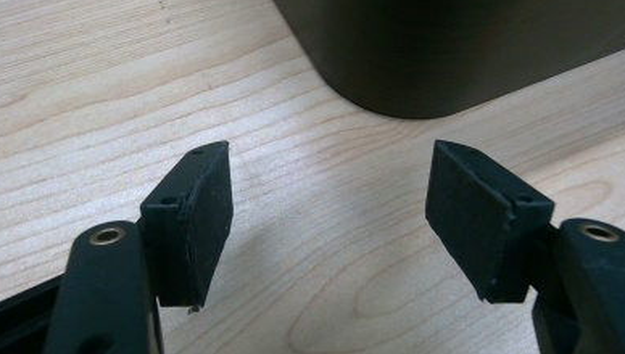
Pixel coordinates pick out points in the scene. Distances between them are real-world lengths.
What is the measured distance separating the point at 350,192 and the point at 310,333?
4.8 cm

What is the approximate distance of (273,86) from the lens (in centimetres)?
14.4

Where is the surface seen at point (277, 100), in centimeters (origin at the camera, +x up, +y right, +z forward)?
(3.1, -1.4, 14.0)

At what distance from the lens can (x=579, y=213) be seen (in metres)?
0.121

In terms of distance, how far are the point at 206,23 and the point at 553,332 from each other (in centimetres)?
16.7

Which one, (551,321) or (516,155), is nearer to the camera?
(551,321)

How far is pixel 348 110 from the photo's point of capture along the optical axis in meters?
0.139

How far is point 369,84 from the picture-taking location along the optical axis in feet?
0.413

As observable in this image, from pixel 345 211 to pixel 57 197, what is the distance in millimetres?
99

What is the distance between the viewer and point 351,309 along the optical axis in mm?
105

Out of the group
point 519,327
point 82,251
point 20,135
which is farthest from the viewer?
point 20,135

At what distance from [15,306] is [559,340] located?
0.321 feet

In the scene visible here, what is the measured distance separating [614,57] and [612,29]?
0.031 m

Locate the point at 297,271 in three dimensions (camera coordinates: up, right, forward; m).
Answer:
(-0.029, -0.005, 0.109)

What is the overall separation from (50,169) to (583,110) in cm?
20.7

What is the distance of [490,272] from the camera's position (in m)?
0.077

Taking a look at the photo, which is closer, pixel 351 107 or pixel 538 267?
pixel 538 267

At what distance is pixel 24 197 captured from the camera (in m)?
0.118

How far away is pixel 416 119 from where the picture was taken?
0.451 feet

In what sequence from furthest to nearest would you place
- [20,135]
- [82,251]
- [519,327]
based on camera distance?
[20,135] → [519,327] → [82,251]

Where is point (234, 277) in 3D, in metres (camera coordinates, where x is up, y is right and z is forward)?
(-0.031, -0.024, 0.108)

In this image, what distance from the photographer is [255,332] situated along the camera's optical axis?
0.331 feet

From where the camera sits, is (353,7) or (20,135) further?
(20,135)
